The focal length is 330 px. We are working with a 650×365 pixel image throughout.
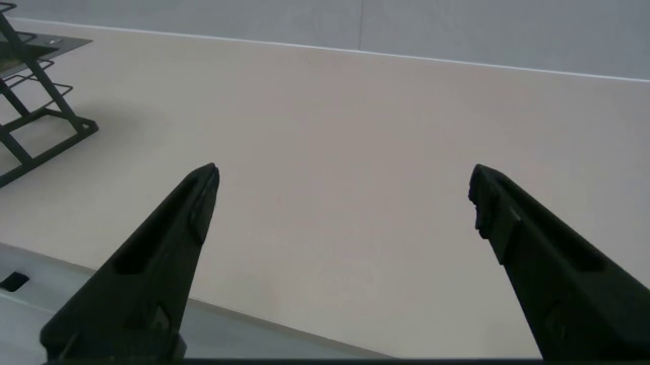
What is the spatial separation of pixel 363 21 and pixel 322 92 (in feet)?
0.86

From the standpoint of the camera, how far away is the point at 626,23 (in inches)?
24.74

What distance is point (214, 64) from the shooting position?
66.3cm

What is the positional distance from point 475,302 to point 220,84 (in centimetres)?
53.5

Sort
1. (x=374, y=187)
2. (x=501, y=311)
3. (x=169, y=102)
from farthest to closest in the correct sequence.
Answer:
(x=169, y=102), (x=374, y=187), (x=501, y=311)

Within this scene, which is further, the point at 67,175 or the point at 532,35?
the point at 532,35

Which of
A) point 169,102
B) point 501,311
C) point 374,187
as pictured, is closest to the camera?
point 501,311

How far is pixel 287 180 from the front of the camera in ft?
1.35

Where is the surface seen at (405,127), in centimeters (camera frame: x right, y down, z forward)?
(12.9, -8.3, 51.1)

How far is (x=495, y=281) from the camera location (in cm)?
30.9

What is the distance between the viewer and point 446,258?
32.9 cm

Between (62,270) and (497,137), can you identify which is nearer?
(62,270)

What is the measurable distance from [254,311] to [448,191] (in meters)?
0.26

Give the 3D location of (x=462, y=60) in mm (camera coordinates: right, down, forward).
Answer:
(315, -271, 737)

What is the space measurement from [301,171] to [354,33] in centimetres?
46.6

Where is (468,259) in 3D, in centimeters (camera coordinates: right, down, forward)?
(14.6, 7.8, 32.8)

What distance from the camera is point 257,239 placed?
0.34 meters

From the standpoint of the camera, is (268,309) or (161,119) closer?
(268,309)

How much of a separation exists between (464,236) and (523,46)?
566 mm

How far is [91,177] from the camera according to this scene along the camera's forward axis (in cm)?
42.0

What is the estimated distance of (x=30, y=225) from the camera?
0.36m

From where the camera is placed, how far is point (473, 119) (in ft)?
1.74

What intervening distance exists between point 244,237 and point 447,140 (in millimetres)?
319
